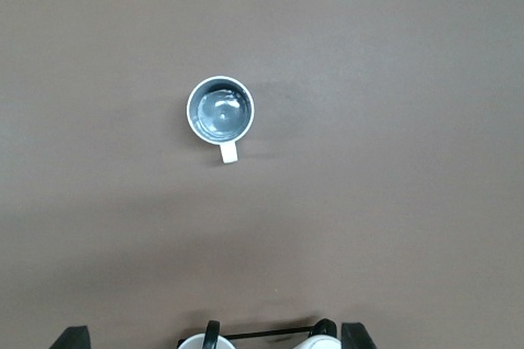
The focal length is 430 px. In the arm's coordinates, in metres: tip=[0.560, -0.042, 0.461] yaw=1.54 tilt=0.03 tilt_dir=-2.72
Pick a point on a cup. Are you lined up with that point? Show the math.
Cup: at (221, 103)
Where the gripper would land: (237, 189)
Gap right in the image ≈ -0.021 m
Gap up in the image ≈ 0.121 m
Image right, in the arm's axes = (cos(yaw), sin(yaw)) = (cos(1.54), sin(1.54)) = (0.031, 1.000)
Image up, in the arm's axes = (-sin(yaw), cos(yaw)) = (-1.000, 0.031)
Move = gap right · image right + gap up · image up = -0.021 · (0.031, 1.000) + 0.121 · (-1.000, 0.031) = (-0.122, -0.017) m
New position = tip + move = (0.560, -0.042) + (-0.122, -0.017) = (0.438, -0.059) m
Distance to move = √((-0.122)² + (-0.017)²) = 0.123 m
Lined up (within 0.02 m)? 0.123 ≥ 0.02, so no
